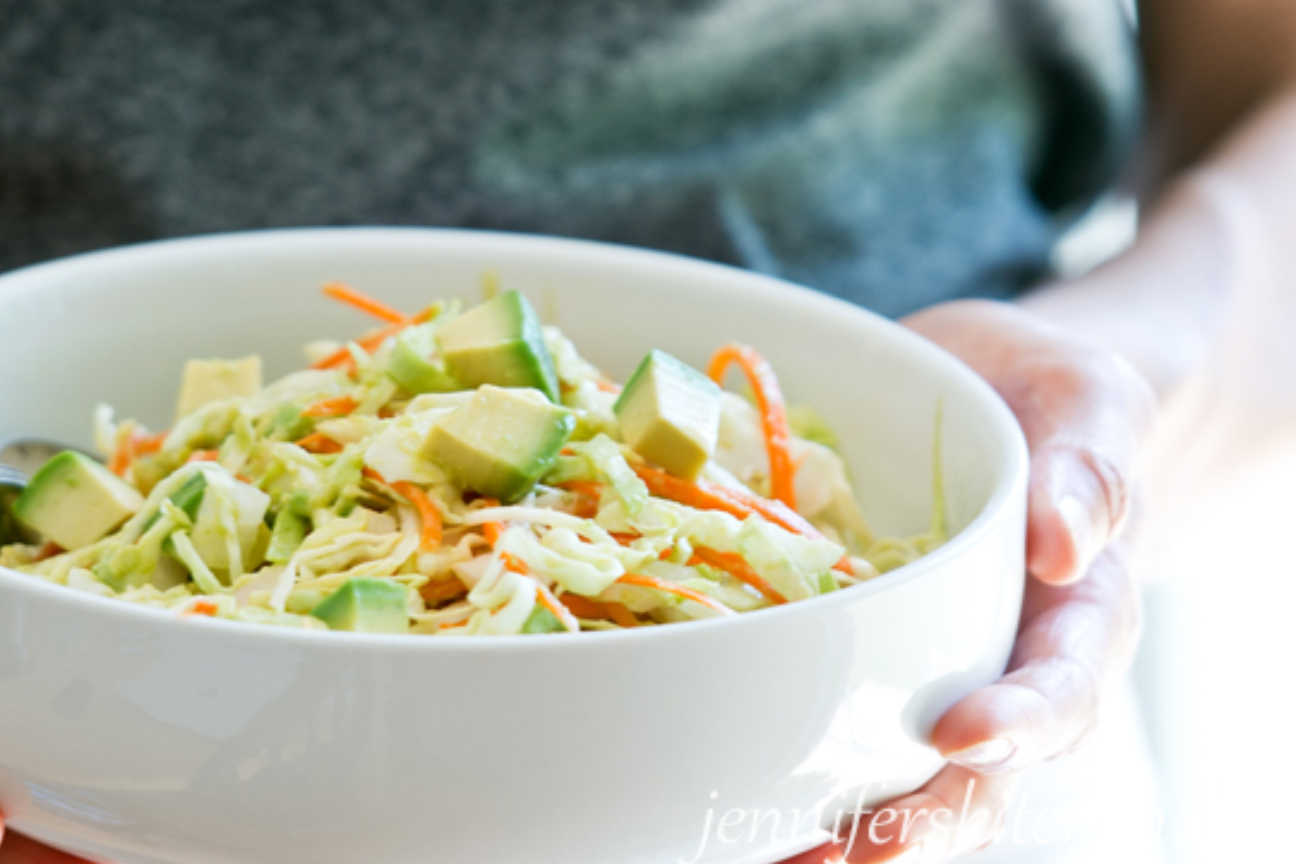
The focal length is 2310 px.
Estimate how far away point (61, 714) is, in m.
0.357
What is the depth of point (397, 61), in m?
0.558
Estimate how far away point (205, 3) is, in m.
0.548
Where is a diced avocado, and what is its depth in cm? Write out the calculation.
Location: (500, 440)
Edge pixels: (428, 454), (572, 426)
Apparent span = √((572 - 428)² + (454 - 426)²) = 147 px
True span ≈ 2.6 cm
Distance = focal length × true span / apparent span = 2310 × 2.6 / 147 = 40.9 cm
